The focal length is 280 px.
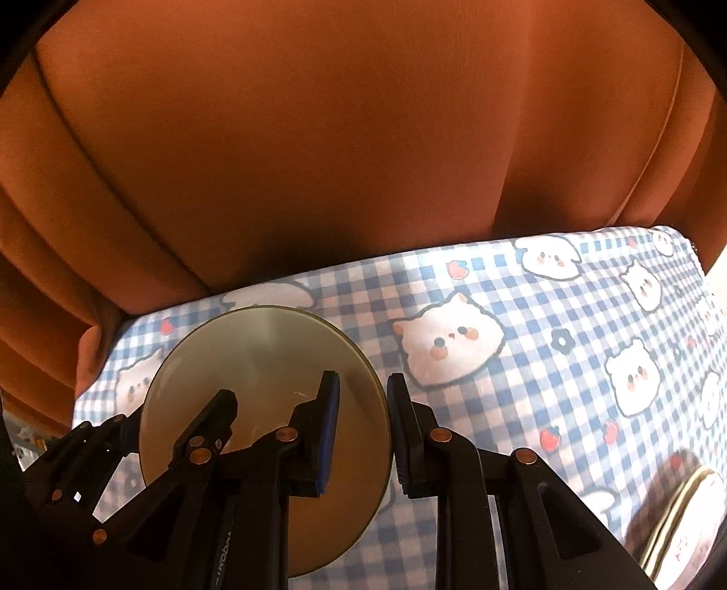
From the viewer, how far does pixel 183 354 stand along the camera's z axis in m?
0.124

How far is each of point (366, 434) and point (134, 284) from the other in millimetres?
297

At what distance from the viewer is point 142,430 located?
9.6 cm

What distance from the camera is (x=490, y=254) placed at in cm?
29.5

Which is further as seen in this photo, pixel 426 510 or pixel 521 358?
pixel 521 358

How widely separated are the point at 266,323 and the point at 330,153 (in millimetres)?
146

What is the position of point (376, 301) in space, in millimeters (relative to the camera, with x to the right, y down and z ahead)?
(13, 6, 277)

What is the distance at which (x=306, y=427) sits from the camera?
8.0 cm

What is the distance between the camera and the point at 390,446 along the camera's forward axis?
0.288ft

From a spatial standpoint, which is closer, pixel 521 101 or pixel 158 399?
pixel 158 399

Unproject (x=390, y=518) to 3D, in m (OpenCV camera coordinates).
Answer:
(0.020, 0.164, 0.158)

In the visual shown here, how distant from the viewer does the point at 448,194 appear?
25.8cm

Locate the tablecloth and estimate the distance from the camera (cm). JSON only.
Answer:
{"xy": [546, 340], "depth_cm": 23.3}

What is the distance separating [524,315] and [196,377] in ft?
0.936

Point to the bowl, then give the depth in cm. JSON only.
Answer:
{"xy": [254, 363], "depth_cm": 13.6}

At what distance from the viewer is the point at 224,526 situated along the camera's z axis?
5.1 cm

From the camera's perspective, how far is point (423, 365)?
9.16 inches

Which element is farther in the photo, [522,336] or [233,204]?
[522,336]

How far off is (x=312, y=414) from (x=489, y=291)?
0.801 ft
